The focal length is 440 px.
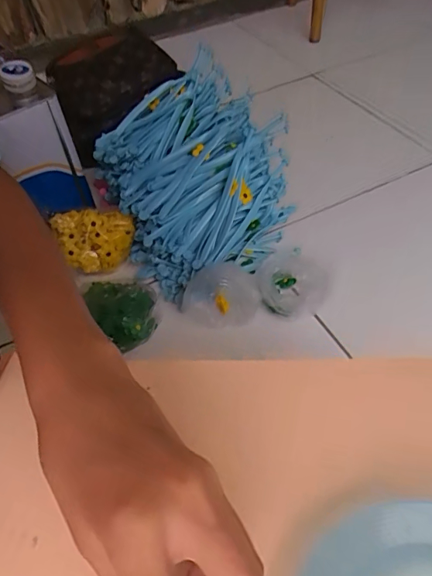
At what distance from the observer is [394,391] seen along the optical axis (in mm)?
271

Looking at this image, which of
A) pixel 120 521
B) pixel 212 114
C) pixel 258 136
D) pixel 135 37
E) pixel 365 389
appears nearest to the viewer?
pixel 120 521

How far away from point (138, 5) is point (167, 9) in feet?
0.293

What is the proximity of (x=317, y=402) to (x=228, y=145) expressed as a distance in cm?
40.3

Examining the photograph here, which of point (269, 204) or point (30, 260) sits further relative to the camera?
point (269, 204)

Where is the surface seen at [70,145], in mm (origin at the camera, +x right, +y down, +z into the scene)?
(-192, -187, 582)

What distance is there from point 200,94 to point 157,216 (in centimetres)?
21.1

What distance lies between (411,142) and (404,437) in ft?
2.322

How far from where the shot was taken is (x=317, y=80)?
3.191 ft

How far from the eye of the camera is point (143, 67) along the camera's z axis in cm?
74.0

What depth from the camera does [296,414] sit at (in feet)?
0.944

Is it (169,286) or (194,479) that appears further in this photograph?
(169,286)

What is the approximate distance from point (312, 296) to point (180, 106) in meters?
0.328

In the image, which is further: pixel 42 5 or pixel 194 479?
pixel 42 5

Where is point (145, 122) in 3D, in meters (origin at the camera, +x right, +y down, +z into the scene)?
(-0.103, -0.242, 0.648)

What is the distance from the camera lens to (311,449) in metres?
0.290

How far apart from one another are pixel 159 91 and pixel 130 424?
583 millimetres

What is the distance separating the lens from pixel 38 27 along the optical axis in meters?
1.001

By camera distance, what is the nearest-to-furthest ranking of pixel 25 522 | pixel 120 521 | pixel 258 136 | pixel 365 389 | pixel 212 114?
pixel 120 521 → pixel 25 522 → pixel 365 389 → pixel 258 136 → pixel 212 114

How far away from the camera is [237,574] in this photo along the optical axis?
155 mm

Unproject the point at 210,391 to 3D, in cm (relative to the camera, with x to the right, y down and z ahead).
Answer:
(-0.4, 6.9, 29.5)

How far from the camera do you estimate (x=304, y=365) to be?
0.281 metres

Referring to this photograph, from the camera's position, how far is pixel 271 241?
67.2 cm
